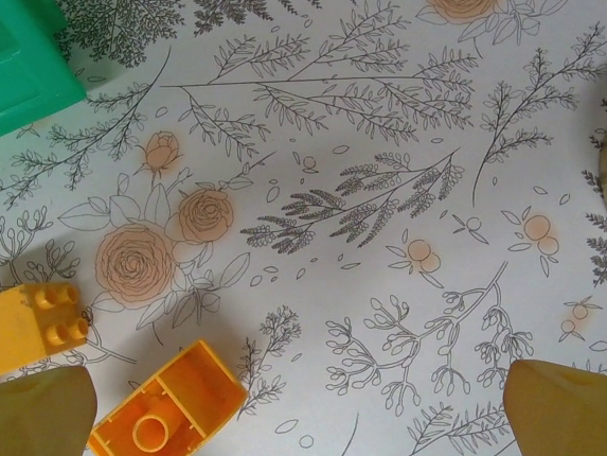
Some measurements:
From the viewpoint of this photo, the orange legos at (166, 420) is 15.6 centimetres away.
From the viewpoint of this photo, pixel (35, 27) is 15.3 centimetres away.
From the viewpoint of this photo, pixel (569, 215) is 19.9 centimetres away.
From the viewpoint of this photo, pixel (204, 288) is 19.7 centimetres away.
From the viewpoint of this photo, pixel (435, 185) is 20.1 centimetres away.
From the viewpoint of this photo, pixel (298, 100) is 20.6 centimetres away.
